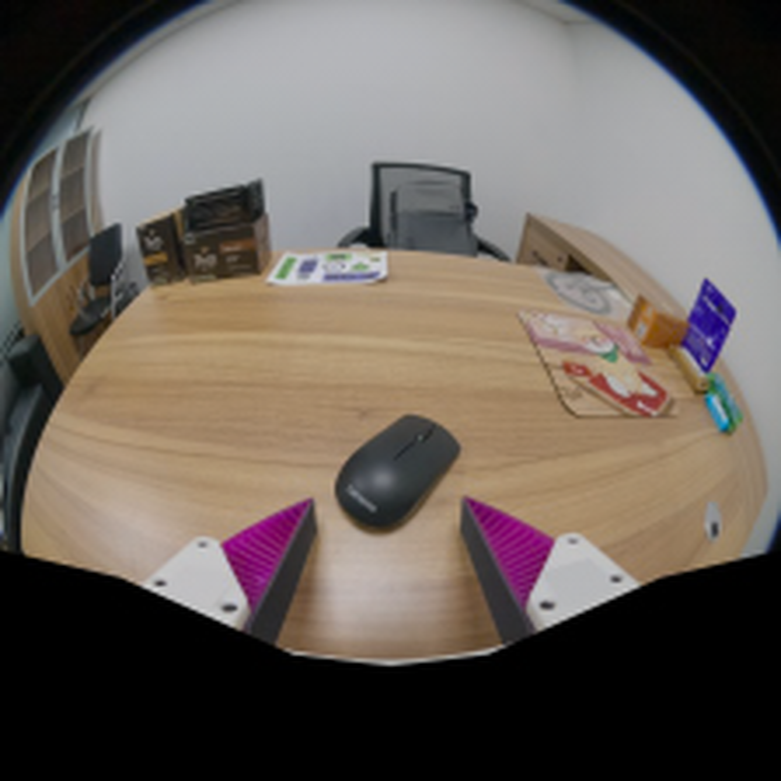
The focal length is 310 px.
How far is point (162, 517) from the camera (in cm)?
17.9
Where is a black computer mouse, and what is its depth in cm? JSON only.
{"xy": [385, 479], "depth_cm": 19.9}
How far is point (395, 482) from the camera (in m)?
0.199
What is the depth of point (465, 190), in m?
1.046
